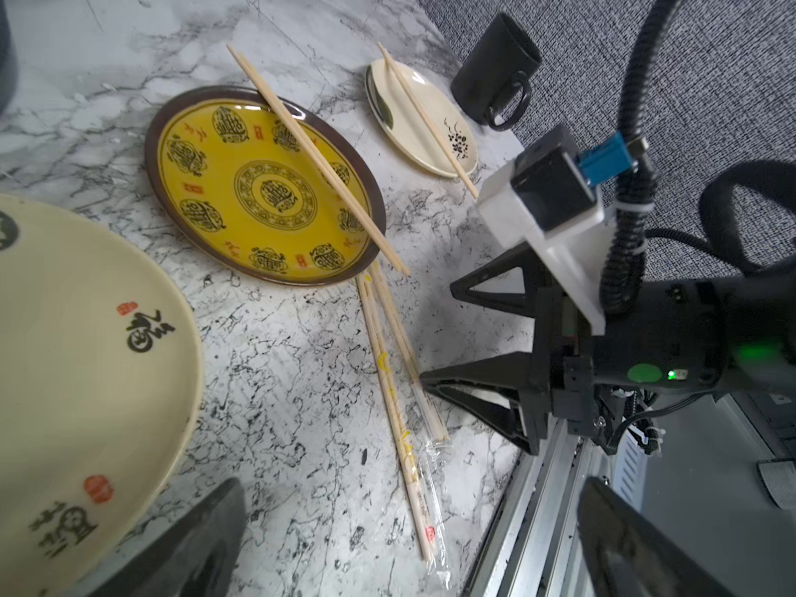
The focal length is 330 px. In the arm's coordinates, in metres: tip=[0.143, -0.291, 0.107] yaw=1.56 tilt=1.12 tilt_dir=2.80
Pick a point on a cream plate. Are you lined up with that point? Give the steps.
Cream plate: at (60, 376)
Spot straight below the gripper: (295, 504)
Gap right in the image ≈ -0.102 m
Gap up in the image ≈ 0.040 m
Image right, in the arm's axes = (cos(yaw), sin(yaw)) = (cos(1.56), sin(1.56)) = (0.011, 1.000)
Image up, in the arm's axes = (-sin(yaw), cos(yaw)) = (-1.000, 0.011)
Move = gap right × image right + gap up × image up = -0.102 × (0.011, 1.000) + 0.040 × (-1.000, 0.011) = (-0.041, -0.102) m
Target = tip + move = (0.143, -0.291) + (-0.041, -0.102) = (0.102, -0.393) m
Length of the move = √((-0.041)² + (-0.102)²) = 0.110 m
Lined up (within 0.02 m)? 0.110 ≥ 0.02, so no
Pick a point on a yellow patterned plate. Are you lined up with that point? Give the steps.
Yellow patterned plate: at (243, 191)
Spot straight below the gripper: (295, 504)
Gap right in the image ≈ -0.064 m
Gap up in the image ≈ 0.162 m
Image right, in the arm's axes = (cos(yaw), sin(yaw)) = (cos(1.56), sin(1.56)) = (0.011, 1.000)
Image up, in the arm's axes = (-sin(yaw), cos(yaw)) = (-1.000, 0.011)
Move = gap right × image right + gap up × image up = -0.064 × (0.011, 1.000) + 0.162 × (-1.000, 0.011) = (-0.163, -0.062) m
Target = tip + move = (0.143, -0.291) + (-0.163, -0.062) = (-0.020, -0.353) m
Length of the move = √((-0.163)² + (-0.062)²) = 0.174 m
Lined up (within 0.02 m)? 0.174 ≥ 0.02, so no
